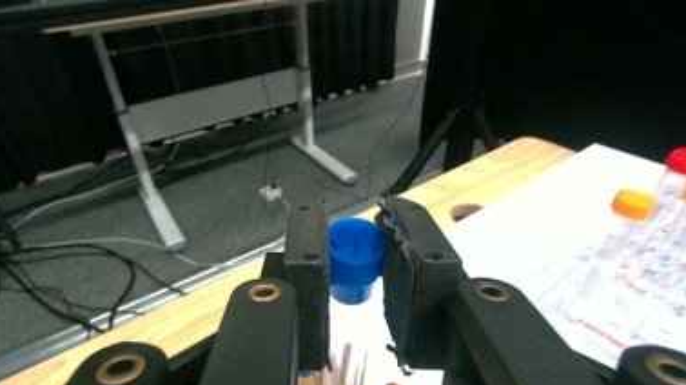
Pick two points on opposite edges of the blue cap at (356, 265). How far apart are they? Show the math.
Real size ≈ 2.1 cm
Endpoints: (356, 217), (356, 304)
Size in the image = 304 - 217 = 87 px
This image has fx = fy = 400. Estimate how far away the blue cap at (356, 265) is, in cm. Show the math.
Depth = focal length × real size / size in the image = 400 × 2.1 / 87 = 9.7 cm
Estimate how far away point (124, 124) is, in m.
1.391
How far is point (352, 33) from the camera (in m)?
2.250
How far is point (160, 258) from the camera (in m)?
1.339
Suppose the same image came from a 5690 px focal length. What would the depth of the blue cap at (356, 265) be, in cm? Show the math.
Depth = focal length × real size / size in the image = 5690 × 2.1 / 87 = 137.3 cm
